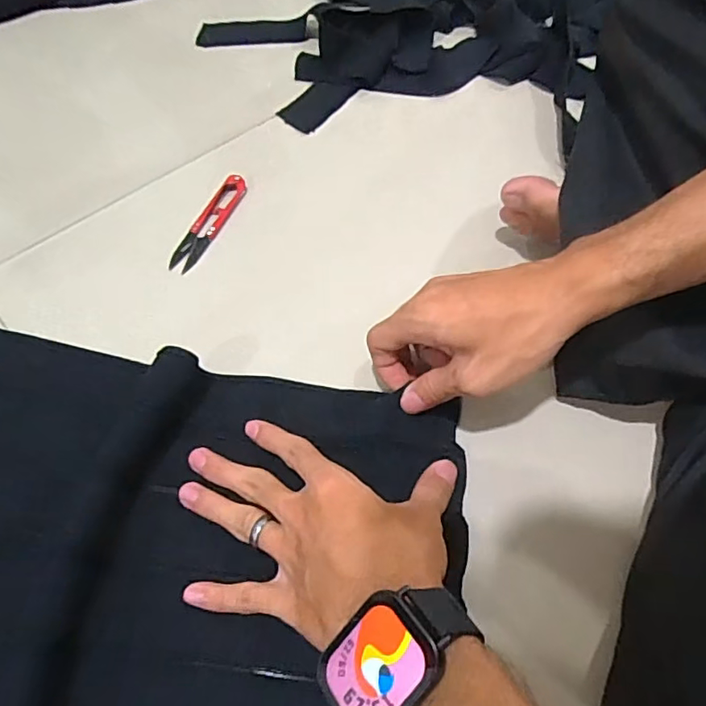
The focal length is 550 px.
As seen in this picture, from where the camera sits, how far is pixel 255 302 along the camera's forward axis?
433 mm

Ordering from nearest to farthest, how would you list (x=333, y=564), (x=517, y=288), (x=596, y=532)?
(x=333, y=564)
(x=517, y=288)
(x=596, y=532)

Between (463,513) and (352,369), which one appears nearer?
(463,513)

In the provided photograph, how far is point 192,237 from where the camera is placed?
462mm

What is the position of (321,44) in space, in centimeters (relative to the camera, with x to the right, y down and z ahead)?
(-3.3, -32.6, 57.9)

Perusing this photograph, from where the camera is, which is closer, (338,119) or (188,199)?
(188,199)

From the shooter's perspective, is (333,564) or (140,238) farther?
(140,238)

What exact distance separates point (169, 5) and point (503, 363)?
0.608 m

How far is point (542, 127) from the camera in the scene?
21.56 inches

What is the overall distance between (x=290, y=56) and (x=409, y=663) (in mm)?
594

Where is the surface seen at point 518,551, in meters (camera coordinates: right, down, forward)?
(0.102, 0.123, 0.338)

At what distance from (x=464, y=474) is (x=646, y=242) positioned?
0.172 meters

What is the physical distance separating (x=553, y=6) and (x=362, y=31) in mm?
229

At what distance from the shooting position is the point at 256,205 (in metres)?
0.486

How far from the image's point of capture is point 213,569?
0.327 metres

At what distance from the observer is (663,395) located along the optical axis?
343 mm

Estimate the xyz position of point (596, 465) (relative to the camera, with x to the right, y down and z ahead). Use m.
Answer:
(0.162, 0.075, 0.363)

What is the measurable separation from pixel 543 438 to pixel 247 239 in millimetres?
284

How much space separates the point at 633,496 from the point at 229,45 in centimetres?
59.8

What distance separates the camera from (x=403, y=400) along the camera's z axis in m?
0.364

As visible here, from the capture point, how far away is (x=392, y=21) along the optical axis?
58.0cm

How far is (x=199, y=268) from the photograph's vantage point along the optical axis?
44.8 cm

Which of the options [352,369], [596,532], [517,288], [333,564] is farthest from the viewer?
[352,369]
